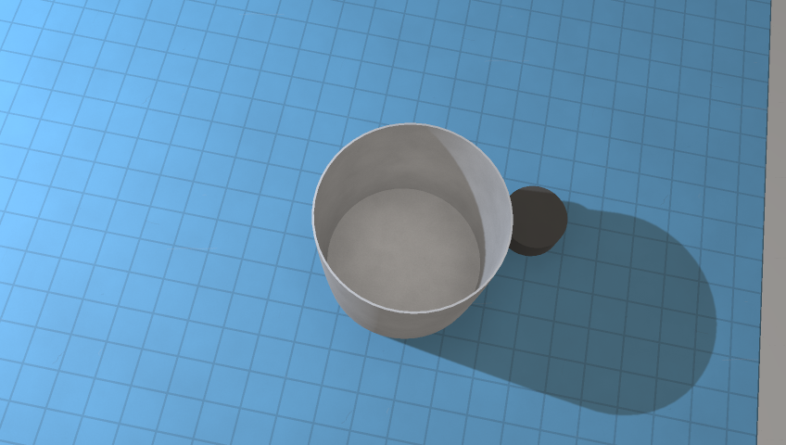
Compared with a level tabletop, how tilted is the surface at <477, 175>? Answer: 89°
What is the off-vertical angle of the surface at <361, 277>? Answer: 90°
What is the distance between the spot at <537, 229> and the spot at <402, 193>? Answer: 10.2cm
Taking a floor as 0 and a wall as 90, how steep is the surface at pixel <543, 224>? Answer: 0°
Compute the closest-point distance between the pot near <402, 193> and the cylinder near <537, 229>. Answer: 1.6cm
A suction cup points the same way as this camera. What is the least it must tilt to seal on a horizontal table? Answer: 18°
